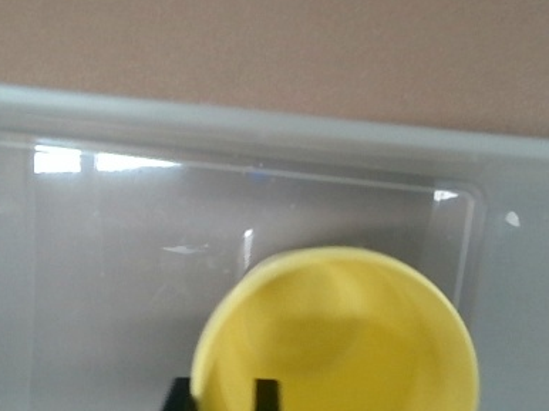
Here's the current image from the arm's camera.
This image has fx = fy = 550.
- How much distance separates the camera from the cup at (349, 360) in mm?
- 210mm
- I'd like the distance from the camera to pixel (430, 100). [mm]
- 228mm
